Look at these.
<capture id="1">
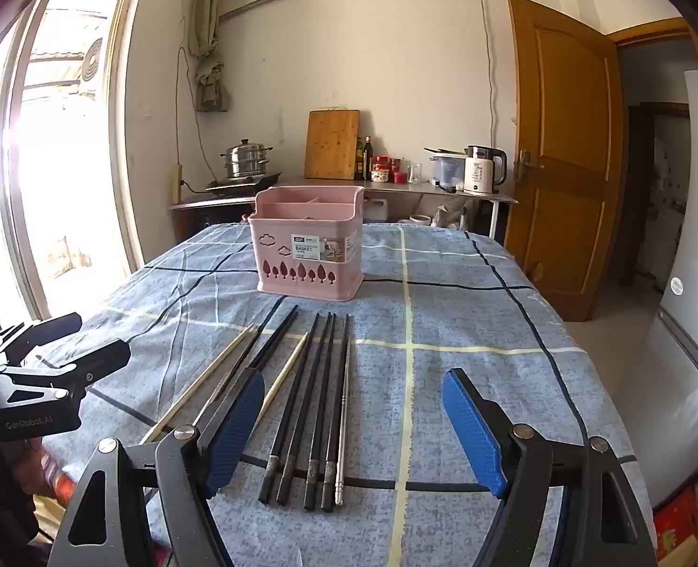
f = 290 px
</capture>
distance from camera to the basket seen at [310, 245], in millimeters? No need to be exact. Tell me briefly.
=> About 362 mm from the camera.
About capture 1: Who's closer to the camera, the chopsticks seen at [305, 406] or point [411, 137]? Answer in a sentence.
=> It looks like the chopsticks seen at [305, 406] is nearer.
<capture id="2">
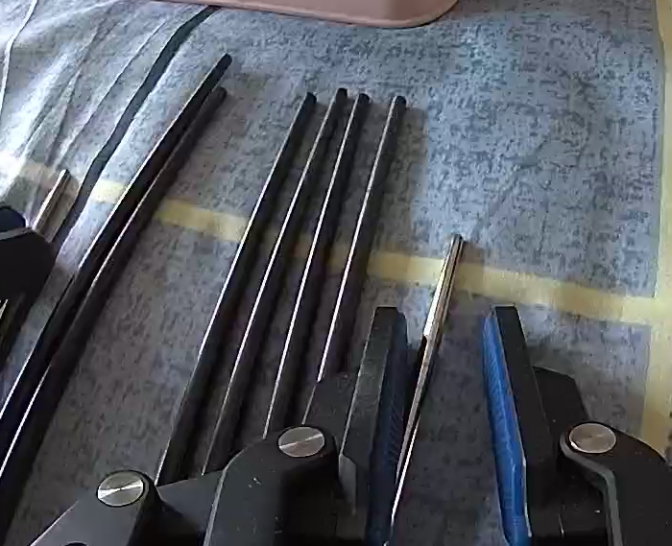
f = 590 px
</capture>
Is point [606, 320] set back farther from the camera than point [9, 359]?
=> no
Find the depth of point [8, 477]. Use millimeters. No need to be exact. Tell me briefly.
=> Roughly 135 mm from the viewpoint.
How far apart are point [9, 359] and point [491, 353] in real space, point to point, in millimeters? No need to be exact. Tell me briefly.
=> Around 133 mm.
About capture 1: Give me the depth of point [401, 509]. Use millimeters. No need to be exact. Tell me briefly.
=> Close to 139 mm.
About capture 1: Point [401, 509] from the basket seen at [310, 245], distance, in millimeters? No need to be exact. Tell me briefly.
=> Estimated: 303 mm.
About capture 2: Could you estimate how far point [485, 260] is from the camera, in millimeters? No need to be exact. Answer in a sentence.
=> It's 133 mm away.
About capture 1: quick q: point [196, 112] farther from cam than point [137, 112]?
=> yes
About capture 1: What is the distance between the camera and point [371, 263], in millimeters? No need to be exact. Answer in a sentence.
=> That's 489 mm.
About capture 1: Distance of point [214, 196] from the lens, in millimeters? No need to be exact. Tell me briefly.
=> Maybe 1422 mm.
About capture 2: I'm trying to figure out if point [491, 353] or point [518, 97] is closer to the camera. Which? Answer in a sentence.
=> Point [491, 353] sits closer.
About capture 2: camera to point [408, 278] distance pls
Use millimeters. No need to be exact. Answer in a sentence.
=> It's about 136 mm away.
